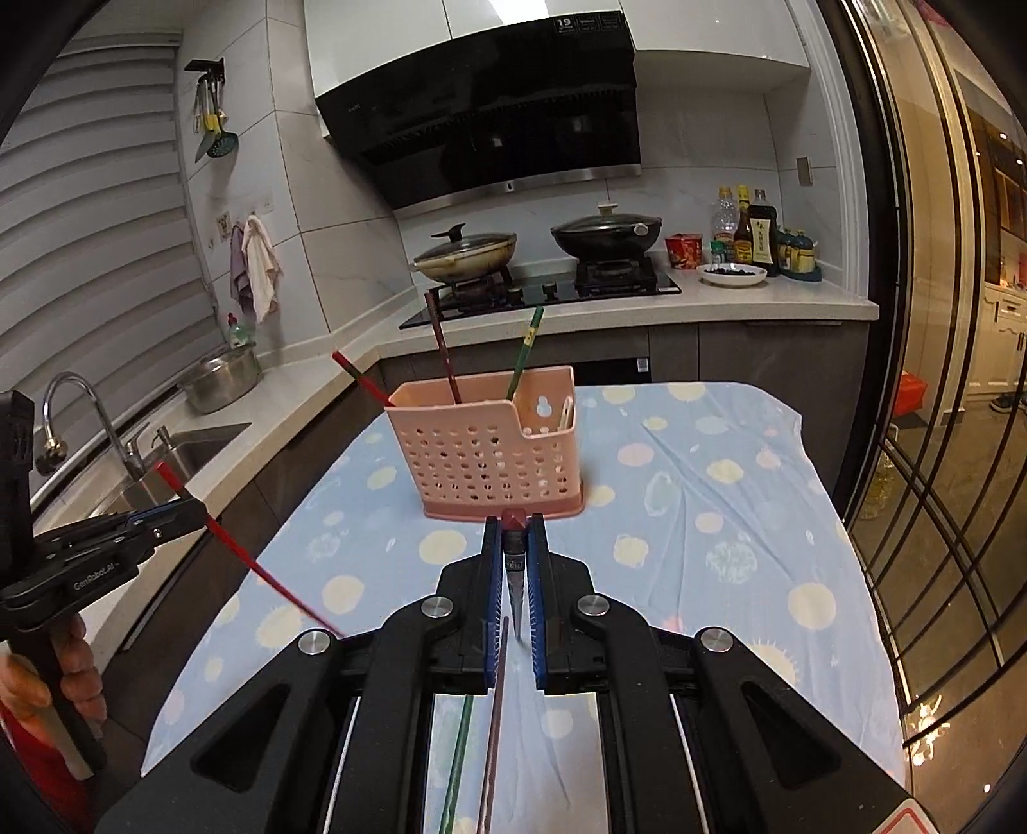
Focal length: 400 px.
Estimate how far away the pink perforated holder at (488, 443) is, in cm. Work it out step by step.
Physical size ≈ 18.0 cm
Edge pixels: (404, 455), (576, 440)
Size in the image = √((576 − 404)² + (455 − 440)²) = 173 px
Depth = focal length × physical size / size in the image = 400 × 18.0 / 173 = 41.6 cm
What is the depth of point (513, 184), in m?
1.17
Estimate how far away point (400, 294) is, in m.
1.36
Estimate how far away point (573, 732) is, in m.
0.22
